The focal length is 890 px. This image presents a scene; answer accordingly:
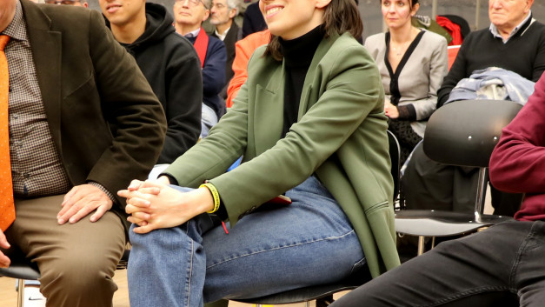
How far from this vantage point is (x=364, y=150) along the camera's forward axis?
2.14 m

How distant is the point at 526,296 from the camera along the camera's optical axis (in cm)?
160

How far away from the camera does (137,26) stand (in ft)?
10.7

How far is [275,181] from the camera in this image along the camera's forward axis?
1.99m

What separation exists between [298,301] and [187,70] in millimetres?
1389

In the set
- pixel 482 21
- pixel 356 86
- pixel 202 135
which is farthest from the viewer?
pixel 482 21

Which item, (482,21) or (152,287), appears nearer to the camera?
(152,287)

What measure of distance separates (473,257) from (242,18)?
5.30 meters

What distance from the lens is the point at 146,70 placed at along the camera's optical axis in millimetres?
3131

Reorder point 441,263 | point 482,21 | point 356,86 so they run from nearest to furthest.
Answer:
point 441,263, point 356,86, point 482,21

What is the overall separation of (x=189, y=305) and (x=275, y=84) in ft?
2.12

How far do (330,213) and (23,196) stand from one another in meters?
0.86

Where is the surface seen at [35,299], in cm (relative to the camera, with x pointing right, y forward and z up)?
(-84, 311, -52)

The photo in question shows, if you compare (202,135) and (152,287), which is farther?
(202,135)

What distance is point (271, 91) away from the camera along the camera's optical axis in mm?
2248

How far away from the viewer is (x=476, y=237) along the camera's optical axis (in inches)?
69.9

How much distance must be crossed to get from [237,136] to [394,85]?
2156mm

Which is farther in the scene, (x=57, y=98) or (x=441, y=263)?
(x=57, y=98)

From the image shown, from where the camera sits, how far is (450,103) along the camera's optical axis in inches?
116

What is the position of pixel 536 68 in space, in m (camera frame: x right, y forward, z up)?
(1.14, 3.83, 0.37)

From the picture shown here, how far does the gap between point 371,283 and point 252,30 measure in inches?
193

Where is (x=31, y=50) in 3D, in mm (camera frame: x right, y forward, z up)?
(-648, 2385, 276)

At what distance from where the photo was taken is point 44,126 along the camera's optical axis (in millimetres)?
2360
